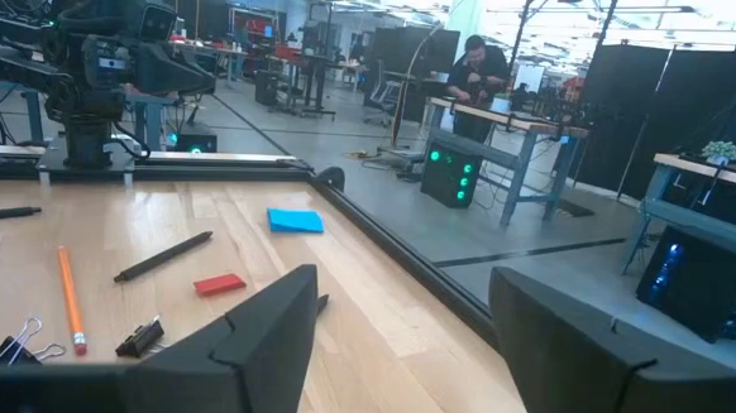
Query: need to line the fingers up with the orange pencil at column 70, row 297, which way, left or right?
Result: left
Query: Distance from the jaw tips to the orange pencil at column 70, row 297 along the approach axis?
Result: 22.3 centimetres
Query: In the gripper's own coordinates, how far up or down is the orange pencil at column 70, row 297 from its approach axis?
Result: down 13.2 centimetres
